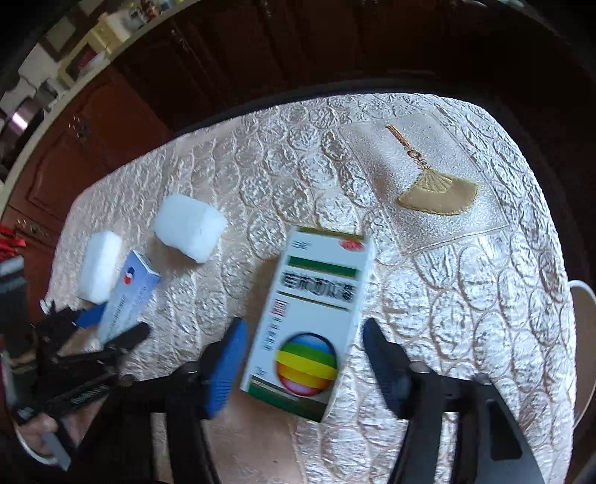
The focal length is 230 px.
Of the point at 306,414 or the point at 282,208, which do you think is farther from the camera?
the point at 282,208

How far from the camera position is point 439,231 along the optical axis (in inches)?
5.36

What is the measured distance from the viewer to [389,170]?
159mm

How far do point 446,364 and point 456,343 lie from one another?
0.049ft

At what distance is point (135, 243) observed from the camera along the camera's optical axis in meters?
0.21

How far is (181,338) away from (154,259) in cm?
8.8

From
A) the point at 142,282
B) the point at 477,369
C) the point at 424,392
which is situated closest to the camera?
the point at 424,392

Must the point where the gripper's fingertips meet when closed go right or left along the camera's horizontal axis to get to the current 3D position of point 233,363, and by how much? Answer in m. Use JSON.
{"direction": "left", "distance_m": 0.030}

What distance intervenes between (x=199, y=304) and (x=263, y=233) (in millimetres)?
74

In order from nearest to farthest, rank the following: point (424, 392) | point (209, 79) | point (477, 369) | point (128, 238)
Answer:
point (424, 392) < point (477, 369) < point (128, 238) < point (209, 79)

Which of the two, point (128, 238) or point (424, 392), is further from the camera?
point (128, 238)

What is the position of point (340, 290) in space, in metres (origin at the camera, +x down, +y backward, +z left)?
(0.014, -0.119, -0.021)

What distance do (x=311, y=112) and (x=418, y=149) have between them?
0.387 feet

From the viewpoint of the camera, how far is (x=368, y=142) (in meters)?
0.17

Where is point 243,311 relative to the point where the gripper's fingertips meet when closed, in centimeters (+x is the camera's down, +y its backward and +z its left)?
(-0.4, -2.6, 4.1)

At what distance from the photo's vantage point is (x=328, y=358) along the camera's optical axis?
0.356 ft

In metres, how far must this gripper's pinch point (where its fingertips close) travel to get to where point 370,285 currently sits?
0.05

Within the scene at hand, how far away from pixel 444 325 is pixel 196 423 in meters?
0.14

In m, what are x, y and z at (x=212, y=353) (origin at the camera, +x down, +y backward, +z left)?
(0.036, -0.085, 0.036)

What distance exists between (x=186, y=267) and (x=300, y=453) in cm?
16.8

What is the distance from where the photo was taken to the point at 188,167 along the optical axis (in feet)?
0.73

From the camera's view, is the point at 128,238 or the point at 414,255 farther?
the point at 128,238

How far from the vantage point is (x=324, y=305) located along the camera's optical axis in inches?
4.66

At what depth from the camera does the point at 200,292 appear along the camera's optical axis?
0.553 feet

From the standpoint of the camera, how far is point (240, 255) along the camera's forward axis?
0.17 meters

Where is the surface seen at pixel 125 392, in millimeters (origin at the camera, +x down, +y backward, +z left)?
(49, -59, 67)

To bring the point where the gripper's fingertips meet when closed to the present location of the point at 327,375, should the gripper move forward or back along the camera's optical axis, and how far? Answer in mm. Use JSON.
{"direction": "back", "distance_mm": 23}
